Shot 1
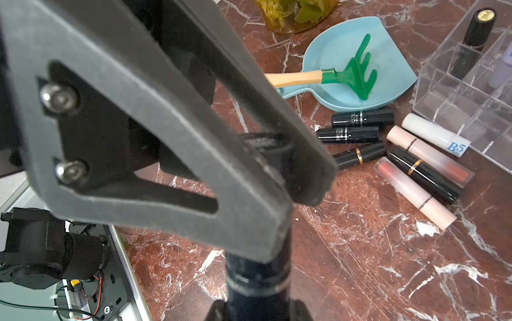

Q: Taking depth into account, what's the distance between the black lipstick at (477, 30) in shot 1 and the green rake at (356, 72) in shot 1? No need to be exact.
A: Roughly 134 mm.
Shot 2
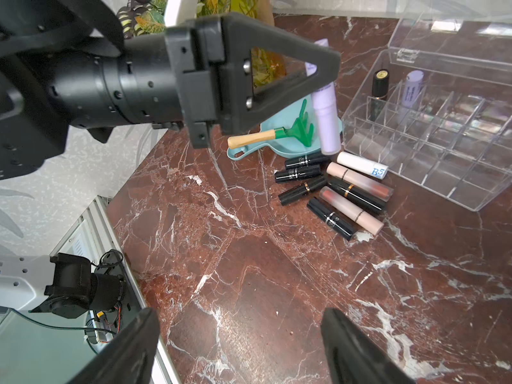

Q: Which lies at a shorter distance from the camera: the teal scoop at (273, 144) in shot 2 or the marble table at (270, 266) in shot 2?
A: The marble table is closer.
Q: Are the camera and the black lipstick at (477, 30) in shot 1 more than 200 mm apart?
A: Yes.
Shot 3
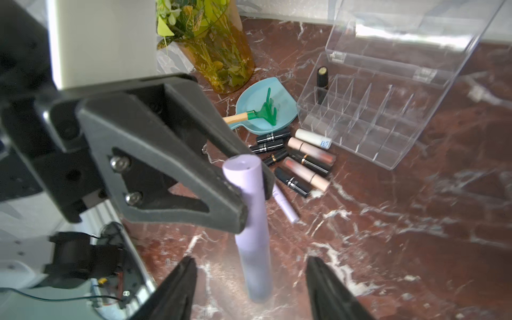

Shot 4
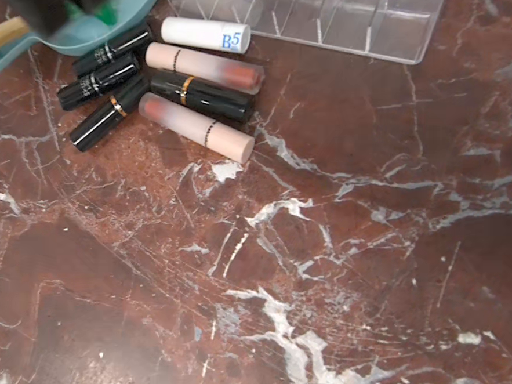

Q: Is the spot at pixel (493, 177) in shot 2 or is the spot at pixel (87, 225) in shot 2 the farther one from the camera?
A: The spot at pixel (87, 225) in shot 2.
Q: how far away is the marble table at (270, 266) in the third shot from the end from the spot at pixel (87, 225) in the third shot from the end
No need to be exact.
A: About 559 mm, straight-line.
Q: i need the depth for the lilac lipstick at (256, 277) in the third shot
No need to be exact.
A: That's 95 mm.
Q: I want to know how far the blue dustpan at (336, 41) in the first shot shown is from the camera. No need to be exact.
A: That's 407 mm.
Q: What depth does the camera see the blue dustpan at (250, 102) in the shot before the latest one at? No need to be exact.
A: That's 463 mm.
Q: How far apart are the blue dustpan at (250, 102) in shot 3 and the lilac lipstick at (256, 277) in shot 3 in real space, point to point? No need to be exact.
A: About 418 mm apart.
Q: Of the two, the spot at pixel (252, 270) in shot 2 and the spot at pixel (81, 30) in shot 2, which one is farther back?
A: It would be the spot at pixel (252, 270) in shot 2.
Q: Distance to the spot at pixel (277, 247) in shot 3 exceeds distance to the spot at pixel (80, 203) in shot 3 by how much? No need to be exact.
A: 218 mm more distance.
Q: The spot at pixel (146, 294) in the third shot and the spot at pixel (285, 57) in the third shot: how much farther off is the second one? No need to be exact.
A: Approximately 95 mm.
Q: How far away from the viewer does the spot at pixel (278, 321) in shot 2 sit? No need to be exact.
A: 311 mm from the camera.
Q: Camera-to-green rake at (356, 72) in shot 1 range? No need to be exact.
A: The green rake at (356, 72) in shot 1 sits about 366 mm away.
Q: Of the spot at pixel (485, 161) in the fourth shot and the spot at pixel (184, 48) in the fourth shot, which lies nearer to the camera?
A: The nearer one is the spot at pixel (485, 161) in the fourth shot.
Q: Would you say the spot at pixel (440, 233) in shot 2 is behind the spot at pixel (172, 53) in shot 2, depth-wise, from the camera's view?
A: Yes.
